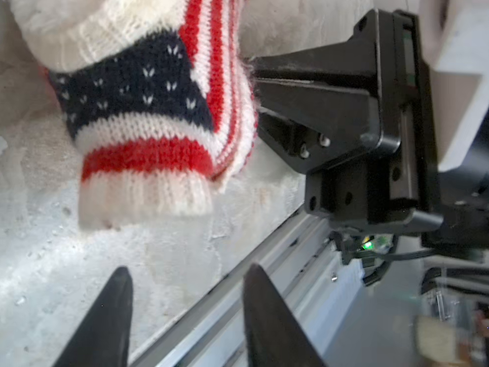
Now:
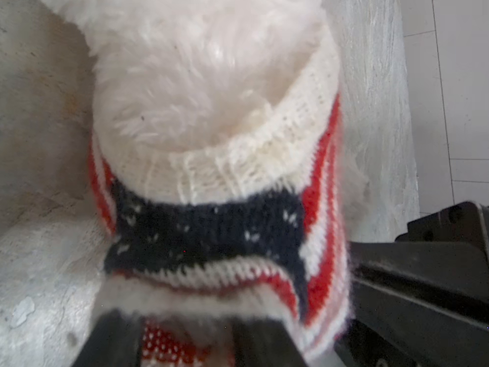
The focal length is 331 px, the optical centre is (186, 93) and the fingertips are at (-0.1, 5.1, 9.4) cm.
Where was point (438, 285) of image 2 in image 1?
[331, 72]
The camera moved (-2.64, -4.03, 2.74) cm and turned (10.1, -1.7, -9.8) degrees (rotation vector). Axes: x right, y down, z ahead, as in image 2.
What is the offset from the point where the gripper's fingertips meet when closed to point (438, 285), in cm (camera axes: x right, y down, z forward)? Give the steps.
Match in image 1: (331, 72)
Lens distortion: small, but non-square pixels can throw off triangulation
Estimated depth ~ 12.2 cm
Right of the camera ~ 9.4 cm
Down from the camera ~ 6.6 cm
From the fingertips = (right, down, depth) - fingertips = (9.4, 6.6, 12.2) - (-0.1, 5.1, 9.4) = (9.5, 1.5, 2.8) cm
Between the fingers? no
